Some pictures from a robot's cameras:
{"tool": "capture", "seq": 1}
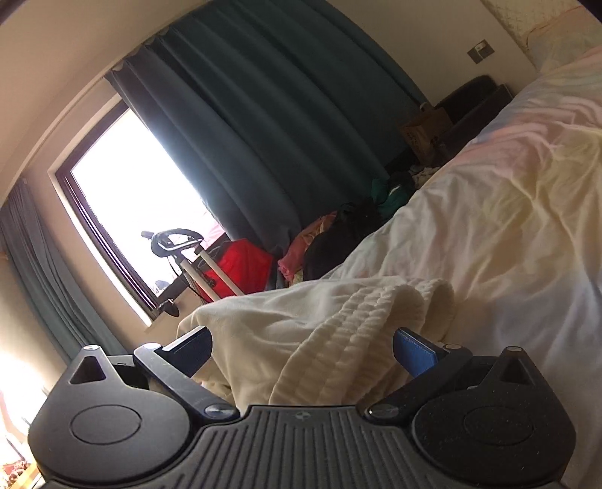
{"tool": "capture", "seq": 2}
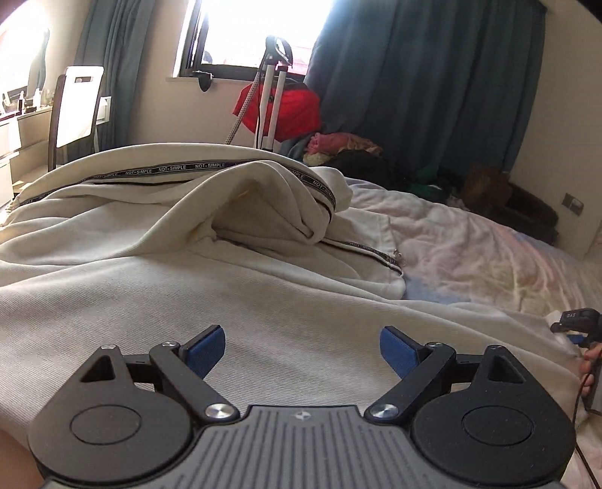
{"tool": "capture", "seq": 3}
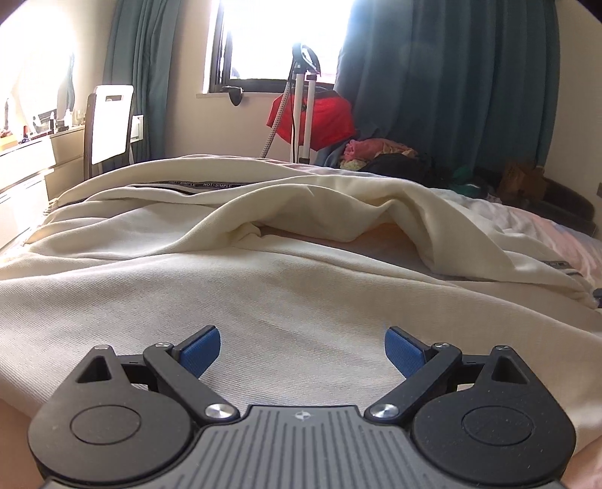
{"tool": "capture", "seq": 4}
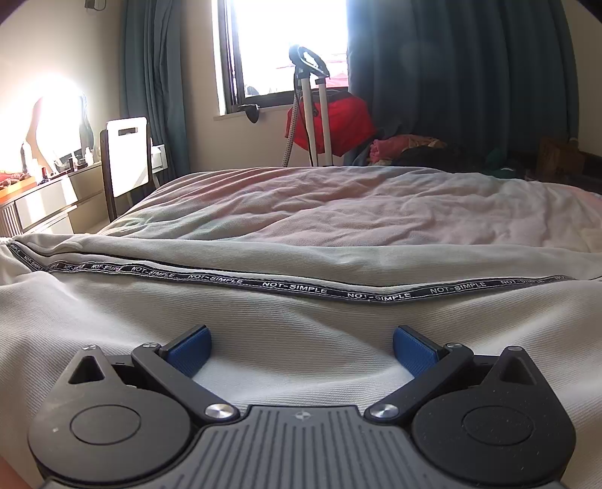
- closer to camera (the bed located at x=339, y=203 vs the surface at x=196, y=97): The bed located at x=339, y=203
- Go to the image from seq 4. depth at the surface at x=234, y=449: 0.05 metres
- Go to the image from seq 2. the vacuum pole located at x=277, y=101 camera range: 1.08 metres
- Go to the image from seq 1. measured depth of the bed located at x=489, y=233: 0.21 metres
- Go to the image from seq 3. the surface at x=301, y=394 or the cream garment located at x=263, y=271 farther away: The cream garment located at x=263, y=271
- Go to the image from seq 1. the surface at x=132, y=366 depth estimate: 0.08 metres
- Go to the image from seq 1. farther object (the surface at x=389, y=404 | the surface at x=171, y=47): The surface at x=171, y=47
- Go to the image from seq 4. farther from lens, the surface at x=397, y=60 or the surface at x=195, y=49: The surface at x=195, y=49
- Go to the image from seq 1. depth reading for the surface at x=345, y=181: 1.48 metres
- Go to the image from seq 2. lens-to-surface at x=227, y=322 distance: 0.19 metres
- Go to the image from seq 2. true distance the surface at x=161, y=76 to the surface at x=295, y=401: 1.95 metres
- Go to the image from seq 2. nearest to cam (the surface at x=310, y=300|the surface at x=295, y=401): The surface at x=295, y=401
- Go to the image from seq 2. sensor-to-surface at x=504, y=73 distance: 1.13 metres
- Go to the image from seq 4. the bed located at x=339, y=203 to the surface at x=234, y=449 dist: 0.35 metres
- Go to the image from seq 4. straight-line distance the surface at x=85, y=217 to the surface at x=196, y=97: 1.08 metres
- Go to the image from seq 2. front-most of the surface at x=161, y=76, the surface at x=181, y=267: The surface at x=181, y=267
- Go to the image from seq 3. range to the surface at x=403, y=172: 1.02 metres
